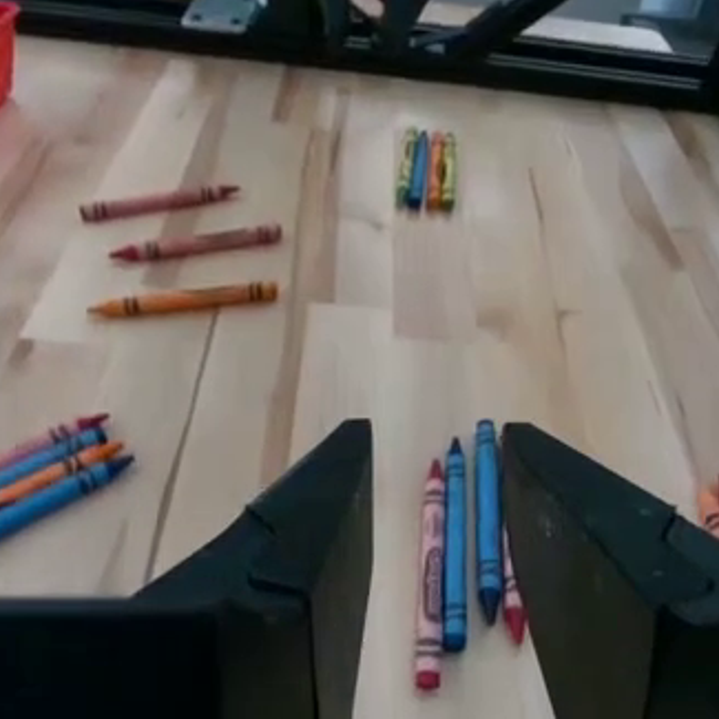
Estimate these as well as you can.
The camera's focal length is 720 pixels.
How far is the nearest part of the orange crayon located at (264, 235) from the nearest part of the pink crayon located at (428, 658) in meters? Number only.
0.168
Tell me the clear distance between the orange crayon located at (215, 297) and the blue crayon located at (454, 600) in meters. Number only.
0.122
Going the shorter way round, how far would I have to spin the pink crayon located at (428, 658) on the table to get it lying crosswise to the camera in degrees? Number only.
85
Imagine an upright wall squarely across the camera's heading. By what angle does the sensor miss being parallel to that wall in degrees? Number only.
46
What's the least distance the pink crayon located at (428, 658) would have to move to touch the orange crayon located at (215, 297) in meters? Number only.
0.125
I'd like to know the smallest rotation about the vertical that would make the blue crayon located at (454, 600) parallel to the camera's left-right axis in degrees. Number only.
84
